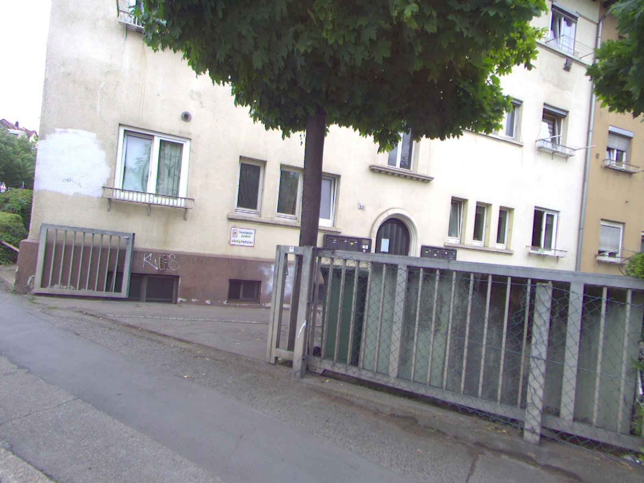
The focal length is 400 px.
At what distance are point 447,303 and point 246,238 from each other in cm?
546

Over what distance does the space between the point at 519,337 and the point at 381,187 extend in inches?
261

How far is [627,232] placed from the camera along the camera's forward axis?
12982 millimetres

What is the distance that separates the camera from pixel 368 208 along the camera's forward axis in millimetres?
9211

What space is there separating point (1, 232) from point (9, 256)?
755 millimetres

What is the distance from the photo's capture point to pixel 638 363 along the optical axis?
8.64 feet

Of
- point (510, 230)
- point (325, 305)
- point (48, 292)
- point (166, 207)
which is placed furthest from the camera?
point (510, 230)

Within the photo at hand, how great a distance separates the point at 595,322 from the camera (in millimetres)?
2799

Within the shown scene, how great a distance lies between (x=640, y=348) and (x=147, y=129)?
7.59 m

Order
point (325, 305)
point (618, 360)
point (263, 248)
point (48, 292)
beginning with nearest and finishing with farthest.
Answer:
point (618, 360)
point (325, 305)
point (48, 292)
point (263, 248)

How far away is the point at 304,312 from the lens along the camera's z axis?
27.7ft

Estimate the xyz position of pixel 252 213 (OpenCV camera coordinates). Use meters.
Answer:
(-1.43, -0.56, 8.32)

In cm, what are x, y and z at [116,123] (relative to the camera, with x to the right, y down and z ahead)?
(-363, -200, 718)

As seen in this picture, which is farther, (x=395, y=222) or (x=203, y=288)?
(x=395, y=222)

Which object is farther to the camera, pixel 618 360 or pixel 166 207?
pixel 166 207

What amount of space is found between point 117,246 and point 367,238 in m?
5.09

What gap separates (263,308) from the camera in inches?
320

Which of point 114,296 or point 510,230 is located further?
point 510,230

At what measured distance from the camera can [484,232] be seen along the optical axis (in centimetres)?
1078

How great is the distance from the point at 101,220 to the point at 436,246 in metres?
7.39

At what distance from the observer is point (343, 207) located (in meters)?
8.96

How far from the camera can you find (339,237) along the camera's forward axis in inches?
345

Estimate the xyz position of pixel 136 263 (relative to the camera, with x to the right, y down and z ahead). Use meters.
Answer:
(-3.32, 0.38, 7.20)
